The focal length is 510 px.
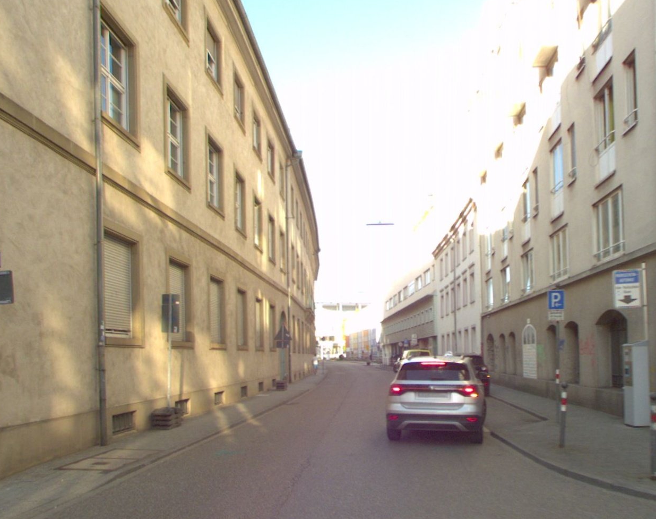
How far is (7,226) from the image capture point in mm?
7747

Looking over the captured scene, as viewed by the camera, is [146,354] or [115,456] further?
[146,354]

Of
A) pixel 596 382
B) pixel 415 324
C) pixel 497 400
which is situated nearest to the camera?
pixel 596 382

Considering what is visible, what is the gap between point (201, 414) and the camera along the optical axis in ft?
42.7

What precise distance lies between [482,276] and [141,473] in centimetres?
2302

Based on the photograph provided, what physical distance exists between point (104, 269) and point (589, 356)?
1167cm

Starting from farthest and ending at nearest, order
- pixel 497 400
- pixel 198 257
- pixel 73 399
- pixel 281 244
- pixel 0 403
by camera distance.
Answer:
pixel 281 244
pixel 497 400
pixel 198 257
pixel 73 399
pixel 0 403

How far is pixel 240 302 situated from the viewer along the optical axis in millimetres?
19634

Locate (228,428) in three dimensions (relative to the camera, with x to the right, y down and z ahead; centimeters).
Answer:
(-215, 362, 1084)

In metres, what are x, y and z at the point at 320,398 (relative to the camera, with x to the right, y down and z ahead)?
(-0.25, 4.87, 17.76)

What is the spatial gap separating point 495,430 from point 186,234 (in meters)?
9.40

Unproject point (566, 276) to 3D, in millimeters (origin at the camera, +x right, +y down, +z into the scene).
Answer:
(6975, 495, 14741)

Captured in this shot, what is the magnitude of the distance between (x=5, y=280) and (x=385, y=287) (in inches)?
2721

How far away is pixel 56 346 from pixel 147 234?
13.4ft

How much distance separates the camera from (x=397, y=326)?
205 feet

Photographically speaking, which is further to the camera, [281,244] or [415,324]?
[415,324]

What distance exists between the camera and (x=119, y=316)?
10.8m

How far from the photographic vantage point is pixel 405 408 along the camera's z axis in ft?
27.9

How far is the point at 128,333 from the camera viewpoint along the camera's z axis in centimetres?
1113

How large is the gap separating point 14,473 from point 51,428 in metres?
1.18

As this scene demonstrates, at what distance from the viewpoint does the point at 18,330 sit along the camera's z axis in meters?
7.65

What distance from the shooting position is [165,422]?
11226 millimetres

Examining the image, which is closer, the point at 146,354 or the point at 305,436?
the point at 305,436
